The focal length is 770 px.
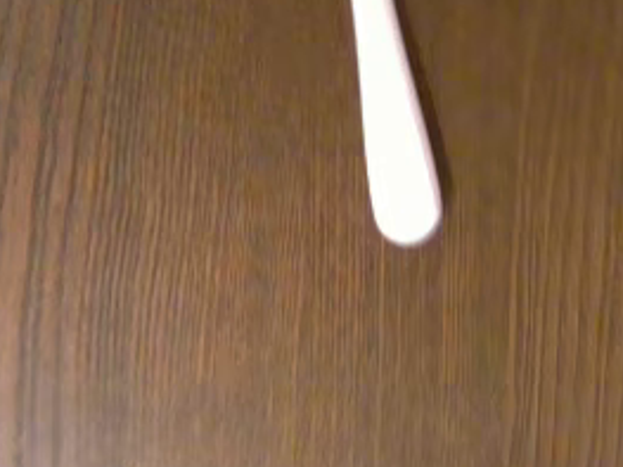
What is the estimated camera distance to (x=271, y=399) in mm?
259

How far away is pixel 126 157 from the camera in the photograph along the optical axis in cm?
24.8

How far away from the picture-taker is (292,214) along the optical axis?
0.25 metres

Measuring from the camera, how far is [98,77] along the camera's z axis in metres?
0.24

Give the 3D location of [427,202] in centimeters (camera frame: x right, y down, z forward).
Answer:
(3.8, -1.0, 25.0)

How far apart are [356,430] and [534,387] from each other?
0.06 metres

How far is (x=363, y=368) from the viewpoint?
0.849 ft

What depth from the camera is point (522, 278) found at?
0.26 m

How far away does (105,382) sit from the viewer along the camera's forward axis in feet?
0.84

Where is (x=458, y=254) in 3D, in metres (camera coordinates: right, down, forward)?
(0.050, 0.007, 0.256)

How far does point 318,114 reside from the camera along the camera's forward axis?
9.76 inches

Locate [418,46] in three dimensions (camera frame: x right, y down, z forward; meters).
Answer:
(0.035, -0.061, 0.246)

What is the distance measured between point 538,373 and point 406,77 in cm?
11.3

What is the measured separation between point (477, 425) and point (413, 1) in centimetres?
14.5

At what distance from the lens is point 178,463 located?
261 mm

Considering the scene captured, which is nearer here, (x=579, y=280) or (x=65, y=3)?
(x=65, y=3)

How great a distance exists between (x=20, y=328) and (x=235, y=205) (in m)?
0.08

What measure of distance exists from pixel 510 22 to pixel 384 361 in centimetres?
12.1

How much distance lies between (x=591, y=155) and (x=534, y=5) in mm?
55
